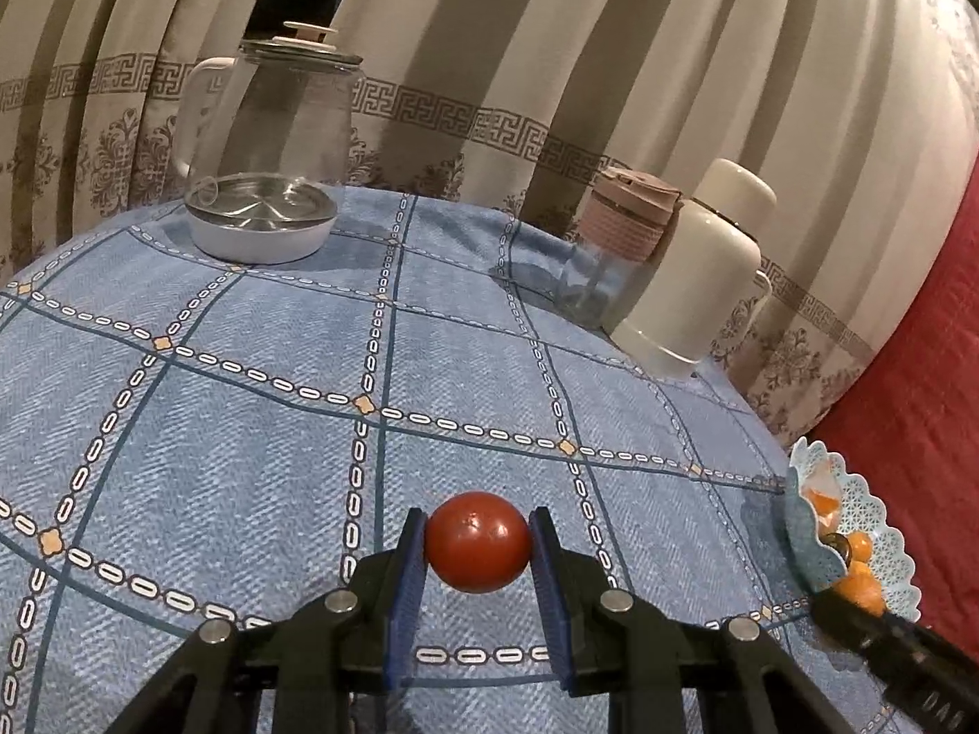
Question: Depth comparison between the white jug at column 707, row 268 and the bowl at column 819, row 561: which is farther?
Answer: the white jug

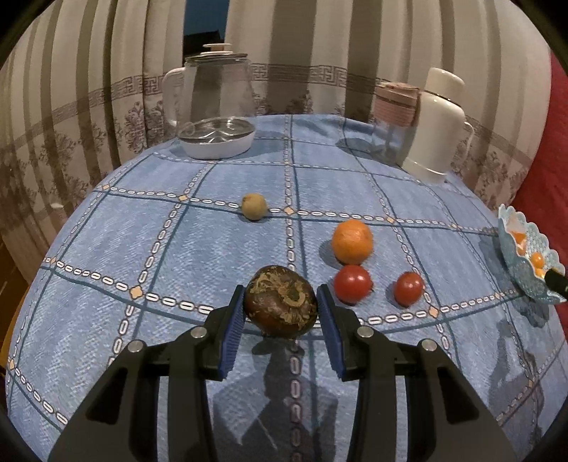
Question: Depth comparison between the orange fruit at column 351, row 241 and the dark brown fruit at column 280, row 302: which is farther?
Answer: the orange fruit

